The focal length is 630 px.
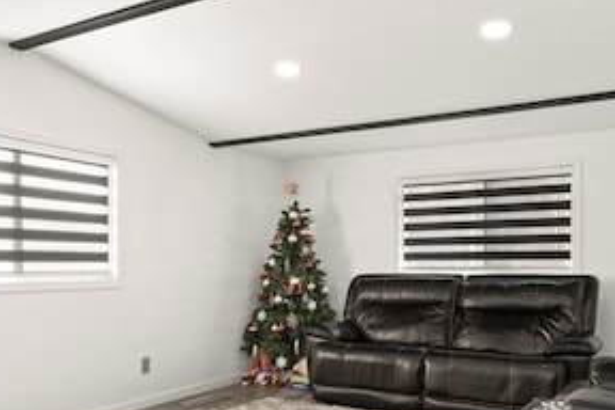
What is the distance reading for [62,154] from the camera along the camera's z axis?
456cm

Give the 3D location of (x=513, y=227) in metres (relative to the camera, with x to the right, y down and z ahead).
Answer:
(1.84, 0.22, 5.58)

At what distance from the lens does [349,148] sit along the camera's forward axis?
20.5 feet

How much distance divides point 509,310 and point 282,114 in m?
2.41

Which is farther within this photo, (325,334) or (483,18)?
(325,334)

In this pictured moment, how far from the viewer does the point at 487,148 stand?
5719 mm

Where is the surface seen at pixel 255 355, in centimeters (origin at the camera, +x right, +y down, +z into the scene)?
(-51, 149, 602)

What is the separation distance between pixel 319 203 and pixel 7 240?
10.5 feet

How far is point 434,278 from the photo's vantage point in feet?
17.3

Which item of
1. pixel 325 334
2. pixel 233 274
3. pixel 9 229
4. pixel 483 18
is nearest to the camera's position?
pixel 483 18

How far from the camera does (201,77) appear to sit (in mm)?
4582

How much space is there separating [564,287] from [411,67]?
210 centimetres

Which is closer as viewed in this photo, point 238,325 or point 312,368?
point 312,368

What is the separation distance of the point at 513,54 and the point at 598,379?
6.63 ft

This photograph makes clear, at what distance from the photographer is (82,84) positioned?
15.5 ft

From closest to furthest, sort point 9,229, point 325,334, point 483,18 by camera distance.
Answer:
point 483,18 < point 9,229 < point 325,334

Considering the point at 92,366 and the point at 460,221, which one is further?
the point at 460,221

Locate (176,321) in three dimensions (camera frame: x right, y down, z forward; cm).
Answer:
(-113, 102, 532)

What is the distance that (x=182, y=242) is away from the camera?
5.48m

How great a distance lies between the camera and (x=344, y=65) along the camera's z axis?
430 centimetres

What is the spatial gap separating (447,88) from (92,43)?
2.39 metres

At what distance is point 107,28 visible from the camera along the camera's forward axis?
154 inches

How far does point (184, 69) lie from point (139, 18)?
0.72m
